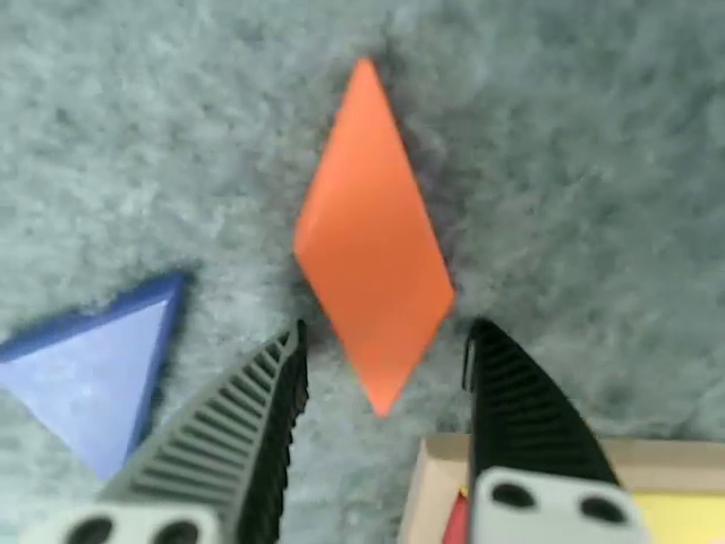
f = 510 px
need distance the surface at 588,147 to the surface at 407,311
Use cm. Reply in plain English.
Answer: As the crow flies, the surface at 588,147 to the surface at 407,311 is 4.6 centimetres.
need distance the surface at 119,434 to the surface at 469,316
Use cm. Reply in plain English.
Answer: As the crow flies, the surface at 119,434 to the surface at 469,316 is 8.3 centimetres.
need distance the surface at 341,525 to the surface at 124,205
Use cm. Reply in plain English.
Answer: As the crow flies, the surface at 341,525 to the surface at 124,205 is 10.6 centimetres.
the depth at the surface at 124,205 (cm)? Reply in plain English.
Answer: The distance from the camera to the surface at 124,205 is 9.8 centimetres.
does the surface at 407,311 sit closer to the lens than the surface at 341,525 does
(Y/N)
Answer: Y.
How far away from the viewer does the surface at 119,434 sit (cm)? Reply in plain English.
Answer: The surface at 119,434 lies at roughly 11.6 centimetres from the camera.
At what distance from the camera does the surface at 241,499 appear (cm)? Reply in plain English.
Answer: Along the camera's viewing axis, the surface at 241,499 is 7.6 centimetres out.
Estimate the camera's range to the surface at 469,316. Use cm. Reply in plain English.
Answer: The distance between the camera and the surface at 469,316 comes out to 11.3 centimetres.
